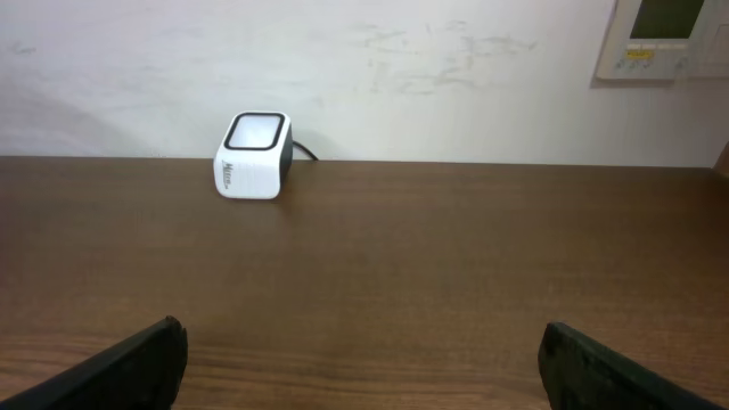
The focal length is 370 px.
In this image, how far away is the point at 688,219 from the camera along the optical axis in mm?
475

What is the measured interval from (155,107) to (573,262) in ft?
2.101

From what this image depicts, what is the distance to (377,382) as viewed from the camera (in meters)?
0.271

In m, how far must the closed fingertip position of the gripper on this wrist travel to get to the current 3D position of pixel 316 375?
0.207

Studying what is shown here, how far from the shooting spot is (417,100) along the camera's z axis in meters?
0.582

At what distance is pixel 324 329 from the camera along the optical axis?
31.3cm

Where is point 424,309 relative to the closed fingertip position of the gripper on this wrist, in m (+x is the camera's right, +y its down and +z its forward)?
(0.057, 0.060, 0.240)

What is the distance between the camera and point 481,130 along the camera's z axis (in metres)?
0.603

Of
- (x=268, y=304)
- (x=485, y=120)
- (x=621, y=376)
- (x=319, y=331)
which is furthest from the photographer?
(x=485, y=120)

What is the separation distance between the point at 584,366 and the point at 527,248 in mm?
369

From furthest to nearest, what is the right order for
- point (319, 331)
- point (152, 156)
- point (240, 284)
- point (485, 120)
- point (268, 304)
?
point (152, 156) > point (485, 120) > point (240, 284) > point (268, 304) > point (319, 331)

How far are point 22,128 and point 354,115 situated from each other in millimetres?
569

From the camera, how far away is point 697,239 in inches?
17.10

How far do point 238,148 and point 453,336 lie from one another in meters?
0.359

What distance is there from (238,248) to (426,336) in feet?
0.746

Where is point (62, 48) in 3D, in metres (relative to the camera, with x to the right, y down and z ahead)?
(-0.458, -0.238, 0.560)

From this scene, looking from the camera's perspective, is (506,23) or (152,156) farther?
(152,156)

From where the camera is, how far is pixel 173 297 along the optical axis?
345 millimetres

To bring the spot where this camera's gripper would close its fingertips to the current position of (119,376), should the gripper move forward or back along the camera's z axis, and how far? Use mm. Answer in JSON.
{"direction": "back", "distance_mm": 25}

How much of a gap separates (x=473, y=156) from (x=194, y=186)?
0.448 meters

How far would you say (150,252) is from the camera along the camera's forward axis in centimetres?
40.7

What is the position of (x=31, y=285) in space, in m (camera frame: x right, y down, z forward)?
(-0.324, 0.080, 0.360)

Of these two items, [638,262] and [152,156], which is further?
[152,156]

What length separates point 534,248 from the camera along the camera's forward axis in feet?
1.368

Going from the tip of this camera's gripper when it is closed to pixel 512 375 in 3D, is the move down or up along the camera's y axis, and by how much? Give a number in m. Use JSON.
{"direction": "down", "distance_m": 0.094}

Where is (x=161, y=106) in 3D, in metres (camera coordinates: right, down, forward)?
(-0.326, -0.159, 0.600)

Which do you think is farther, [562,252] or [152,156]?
[152,156]
